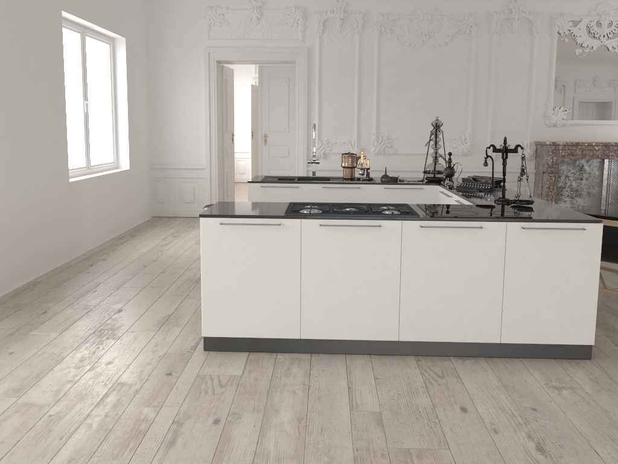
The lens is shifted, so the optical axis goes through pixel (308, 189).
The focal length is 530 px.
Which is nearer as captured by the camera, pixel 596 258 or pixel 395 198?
pixel 596 258

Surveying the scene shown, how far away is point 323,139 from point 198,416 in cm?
588

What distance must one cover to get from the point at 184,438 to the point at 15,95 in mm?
3584

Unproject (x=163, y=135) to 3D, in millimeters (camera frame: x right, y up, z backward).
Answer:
(-2243, 828, -8246)

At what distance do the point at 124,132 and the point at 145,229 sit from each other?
137 centimetres

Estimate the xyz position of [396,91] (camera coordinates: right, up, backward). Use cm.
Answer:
(132, 147, -805)

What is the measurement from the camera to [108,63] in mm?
7162

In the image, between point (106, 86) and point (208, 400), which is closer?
point (208, 400)

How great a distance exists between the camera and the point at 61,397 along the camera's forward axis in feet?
9.26

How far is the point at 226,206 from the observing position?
142 inches

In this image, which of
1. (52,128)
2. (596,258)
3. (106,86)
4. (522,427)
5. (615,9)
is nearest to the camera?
(522,427)

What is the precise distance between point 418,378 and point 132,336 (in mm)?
1927

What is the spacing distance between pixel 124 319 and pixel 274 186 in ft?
6.38

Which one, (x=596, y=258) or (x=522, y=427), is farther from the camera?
(x=596, y=258)

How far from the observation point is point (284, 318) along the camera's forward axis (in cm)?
336

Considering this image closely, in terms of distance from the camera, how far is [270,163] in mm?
8803

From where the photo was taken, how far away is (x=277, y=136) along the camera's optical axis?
28.7 feet

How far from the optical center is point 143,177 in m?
7.98

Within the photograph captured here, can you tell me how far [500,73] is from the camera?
796 cm

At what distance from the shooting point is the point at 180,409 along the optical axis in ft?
8.88

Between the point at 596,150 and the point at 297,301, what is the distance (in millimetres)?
6089

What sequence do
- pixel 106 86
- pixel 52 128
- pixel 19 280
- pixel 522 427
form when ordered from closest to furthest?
1. pixel 522 427
2. pixel 19 280
3. pixel 52 128
4. pixel 106 86

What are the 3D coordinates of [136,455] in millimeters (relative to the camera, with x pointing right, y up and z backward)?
(-754, -1162, -2328)
